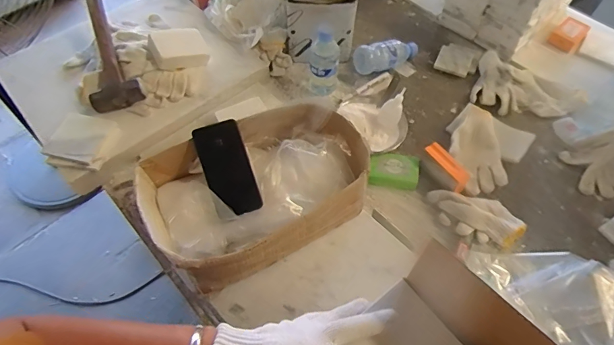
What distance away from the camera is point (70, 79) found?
0.863 meters

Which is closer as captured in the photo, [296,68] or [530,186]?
[530,186]

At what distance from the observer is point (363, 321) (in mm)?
401

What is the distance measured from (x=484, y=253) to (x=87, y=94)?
806mm

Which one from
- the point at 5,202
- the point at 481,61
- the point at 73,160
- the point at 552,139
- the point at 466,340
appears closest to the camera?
the point at 466,340

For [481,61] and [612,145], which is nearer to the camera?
[612,145]

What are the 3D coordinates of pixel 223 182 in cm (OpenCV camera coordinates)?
(-14.1, 1.7, 67.5)

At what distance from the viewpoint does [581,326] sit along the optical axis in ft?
1.982

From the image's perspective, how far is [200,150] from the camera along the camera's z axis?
2.249ft

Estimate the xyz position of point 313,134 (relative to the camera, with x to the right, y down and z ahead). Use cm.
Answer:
(1.2, -6.9, 72.2)

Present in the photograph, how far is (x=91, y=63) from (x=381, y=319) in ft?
2.573

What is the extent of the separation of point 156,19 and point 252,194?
0.546 meters

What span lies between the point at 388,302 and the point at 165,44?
67.1 centimetres

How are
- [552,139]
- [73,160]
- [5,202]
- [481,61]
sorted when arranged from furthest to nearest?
[5,202] > [481,61] > [552,139] > [73,160]

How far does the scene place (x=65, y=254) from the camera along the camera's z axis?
1468 mm

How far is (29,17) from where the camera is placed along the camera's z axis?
6.082 ft

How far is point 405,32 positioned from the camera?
1002 mm

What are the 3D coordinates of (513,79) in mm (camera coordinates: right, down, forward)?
(453, -204, 873)

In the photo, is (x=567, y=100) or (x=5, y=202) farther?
(x=5, y=202)

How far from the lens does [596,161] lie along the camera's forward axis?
760 mm

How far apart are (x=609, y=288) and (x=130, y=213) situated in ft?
2.642

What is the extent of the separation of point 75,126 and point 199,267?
1.308 ft

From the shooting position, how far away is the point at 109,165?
0.739 meters
